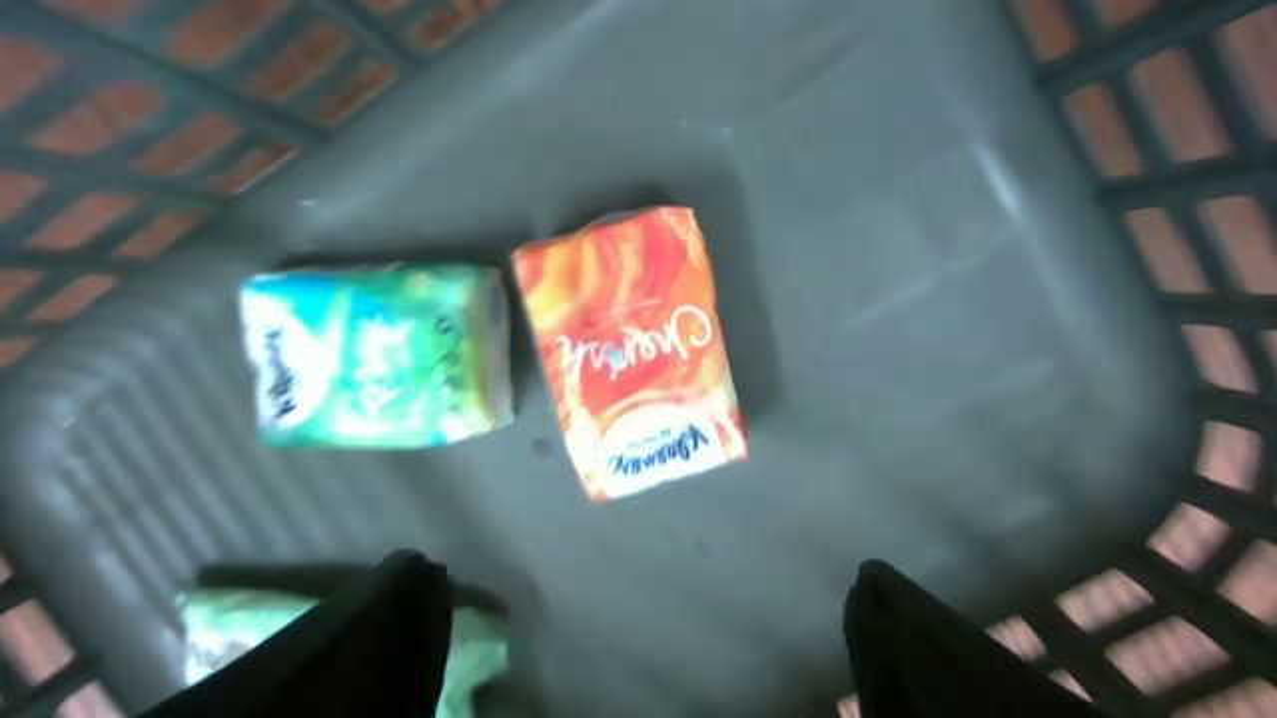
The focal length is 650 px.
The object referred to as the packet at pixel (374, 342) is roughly 7.7 centimetres long.
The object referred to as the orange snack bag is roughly 7.6 centimetres long.
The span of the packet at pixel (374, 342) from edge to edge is 5.3 centimetres.
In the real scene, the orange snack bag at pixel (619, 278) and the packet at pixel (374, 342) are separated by 7.3 centimetres, point to point.
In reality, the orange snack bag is 4.9 centimetres wide.
